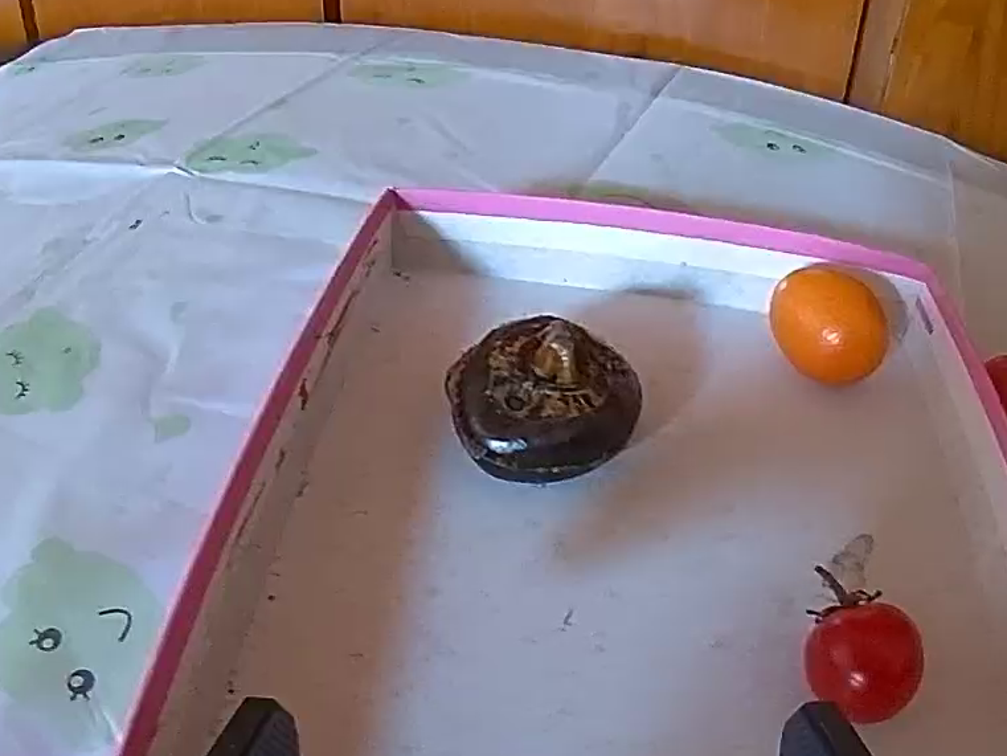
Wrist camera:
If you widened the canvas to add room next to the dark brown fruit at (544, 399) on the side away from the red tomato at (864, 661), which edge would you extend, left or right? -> left
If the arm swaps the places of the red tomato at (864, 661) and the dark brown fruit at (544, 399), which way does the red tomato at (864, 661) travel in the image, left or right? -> left
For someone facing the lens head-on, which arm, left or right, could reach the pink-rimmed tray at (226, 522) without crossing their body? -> right
